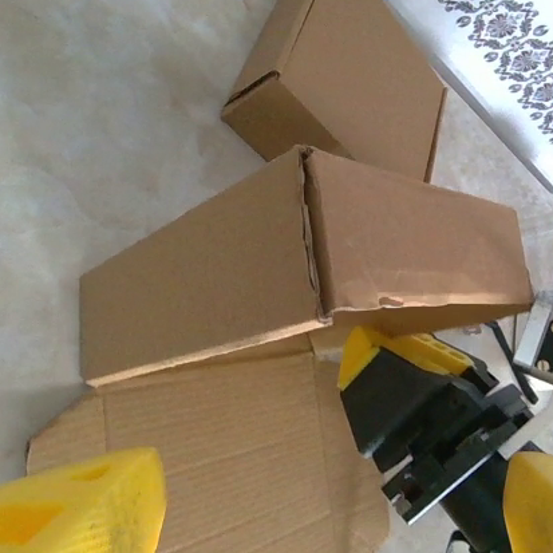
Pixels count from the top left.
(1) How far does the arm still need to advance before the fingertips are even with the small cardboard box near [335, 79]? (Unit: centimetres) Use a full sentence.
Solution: Moving straight along its axis, the tool tip reaches the level of the small cardboard box near [335, 79] after 29.4 centimetres.
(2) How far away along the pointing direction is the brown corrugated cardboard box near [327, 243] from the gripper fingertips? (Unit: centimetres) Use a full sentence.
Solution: The remaining forward travel before the fingers are even with the brown corrugated cardboard box near [327, 243] is 6.6 centimetres.
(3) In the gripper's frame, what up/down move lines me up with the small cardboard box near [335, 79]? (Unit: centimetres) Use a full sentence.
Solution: The gripper's vertical error to the small cardboard box near [335, 79], expressed in its own frame, is 4.2 centimetres up.
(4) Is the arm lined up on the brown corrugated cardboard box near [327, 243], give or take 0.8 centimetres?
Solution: no
